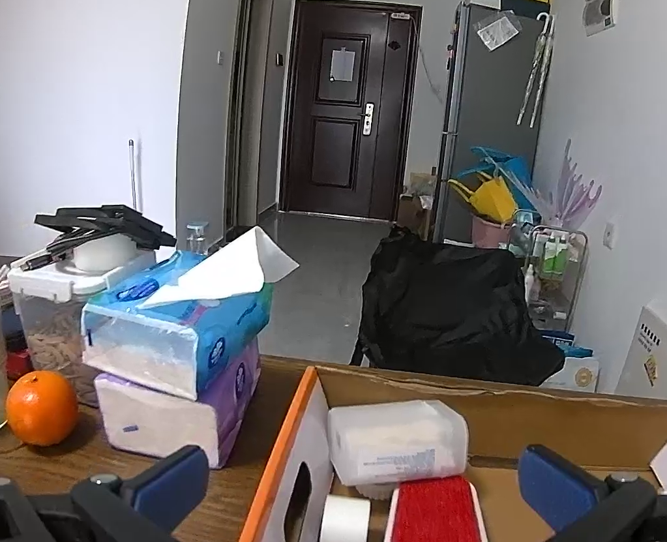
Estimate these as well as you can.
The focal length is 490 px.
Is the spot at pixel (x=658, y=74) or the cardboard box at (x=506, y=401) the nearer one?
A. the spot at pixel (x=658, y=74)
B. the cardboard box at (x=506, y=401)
B
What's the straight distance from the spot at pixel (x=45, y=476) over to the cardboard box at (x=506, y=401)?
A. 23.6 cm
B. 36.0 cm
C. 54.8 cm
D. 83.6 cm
B
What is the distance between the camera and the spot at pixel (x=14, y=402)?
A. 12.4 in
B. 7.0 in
A
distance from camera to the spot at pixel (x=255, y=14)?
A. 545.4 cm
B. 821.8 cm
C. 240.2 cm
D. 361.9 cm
D
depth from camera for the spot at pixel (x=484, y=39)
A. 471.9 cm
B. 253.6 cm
B
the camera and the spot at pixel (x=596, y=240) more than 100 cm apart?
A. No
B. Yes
B
